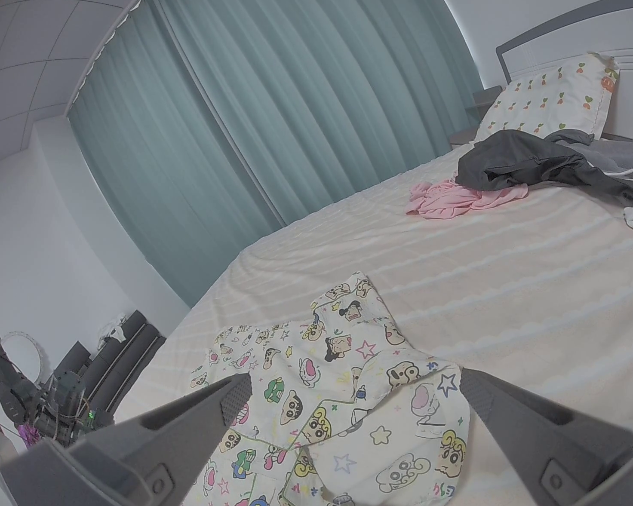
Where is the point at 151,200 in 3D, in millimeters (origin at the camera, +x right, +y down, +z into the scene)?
(-1552, -499, 1837)

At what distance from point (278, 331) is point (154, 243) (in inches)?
89.90

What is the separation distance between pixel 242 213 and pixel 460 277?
1.665 meters

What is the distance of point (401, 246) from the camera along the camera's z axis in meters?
0.506

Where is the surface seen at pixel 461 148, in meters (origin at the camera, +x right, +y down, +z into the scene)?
(0.723, -0.555, 0.936)

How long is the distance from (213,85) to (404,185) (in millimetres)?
1473

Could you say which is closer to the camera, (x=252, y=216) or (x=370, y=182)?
(x=370, y=182)

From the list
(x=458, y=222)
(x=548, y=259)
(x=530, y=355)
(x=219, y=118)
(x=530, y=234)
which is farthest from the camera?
(x=219, y=118)

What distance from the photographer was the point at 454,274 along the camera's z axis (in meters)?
0.332

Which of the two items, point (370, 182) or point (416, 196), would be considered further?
point (370, 182)

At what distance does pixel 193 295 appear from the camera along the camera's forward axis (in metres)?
2.339

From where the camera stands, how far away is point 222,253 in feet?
6.433

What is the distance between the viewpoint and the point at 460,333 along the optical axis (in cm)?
24.1

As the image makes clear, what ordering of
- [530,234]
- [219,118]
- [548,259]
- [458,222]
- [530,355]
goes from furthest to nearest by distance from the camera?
[219,118]
[458,222]
[530,234]
[548,259]
[530,355]

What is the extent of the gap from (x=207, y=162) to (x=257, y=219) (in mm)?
593

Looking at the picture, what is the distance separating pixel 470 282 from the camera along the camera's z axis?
298 mm

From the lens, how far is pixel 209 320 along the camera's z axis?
0.807 m

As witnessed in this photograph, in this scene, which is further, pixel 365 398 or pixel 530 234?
pixel 530 234

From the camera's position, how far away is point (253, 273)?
0.986 meters

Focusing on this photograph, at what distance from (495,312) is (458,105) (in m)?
1.586

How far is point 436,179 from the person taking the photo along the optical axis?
0.750 m

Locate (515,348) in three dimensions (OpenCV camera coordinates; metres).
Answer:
(0.224, 0.108, 0.178)

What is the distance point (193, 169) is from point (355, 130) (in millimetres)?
1255
